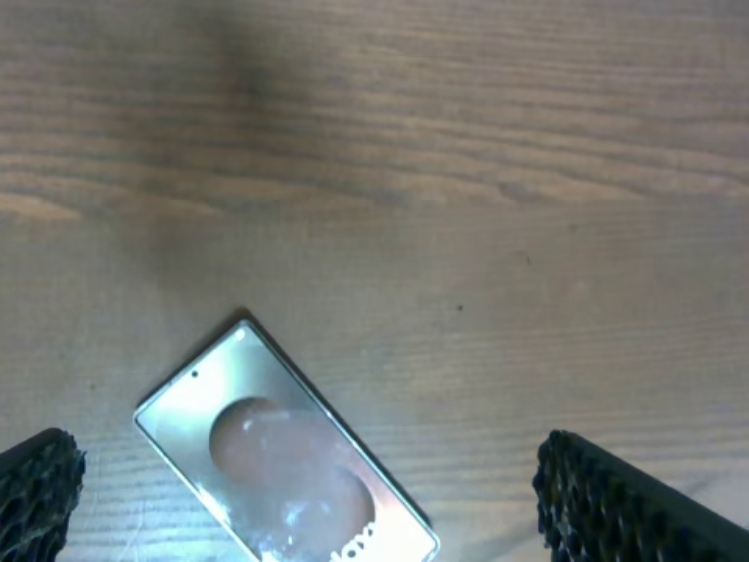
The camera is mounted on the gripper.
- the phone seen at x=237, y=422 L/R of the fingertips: left
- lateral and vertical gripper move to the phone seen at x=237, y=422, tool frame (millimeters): 38 left / 106 down
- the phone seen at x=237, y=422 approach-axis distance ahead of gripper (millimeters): 130
